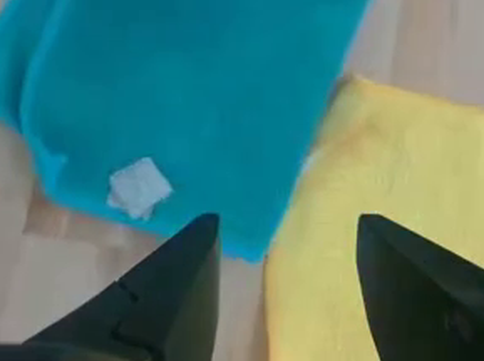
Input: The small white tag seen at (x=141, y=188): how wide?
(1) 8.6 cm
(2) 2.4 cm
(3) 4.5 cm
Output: 2
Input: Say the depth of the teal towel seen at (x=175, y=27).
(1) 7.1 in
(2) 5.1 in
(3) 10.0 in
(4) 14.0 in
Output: 3
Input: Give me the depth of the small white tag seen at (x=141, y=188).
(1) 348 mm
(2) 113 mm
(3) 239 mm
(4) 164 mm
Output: 3
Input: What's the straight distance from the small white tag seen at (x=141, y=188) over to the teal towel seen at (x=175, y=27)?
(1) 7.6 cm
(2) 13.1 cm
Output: 1
